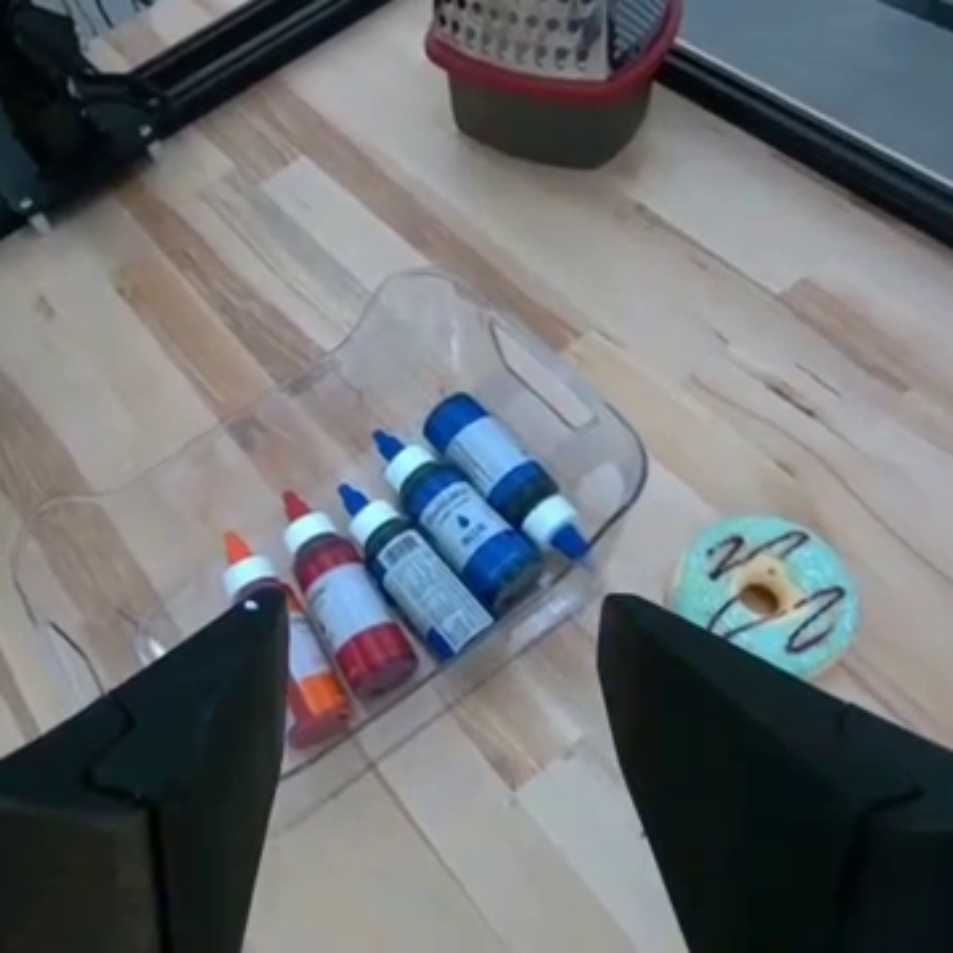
### Held up as a printed transparency and seen from its reverse side, which side of the blue-capped bottle @ (467, 435) would the blue donut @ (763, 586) be on, right or left? Answer in JSON.
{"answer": "left"}

### If the robot finishes with the blue donut and moves on to the blue-capped bottle @ (467, 435), is its sideways motion in the image to the right or left? Answer in JSON.
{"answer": "left"}

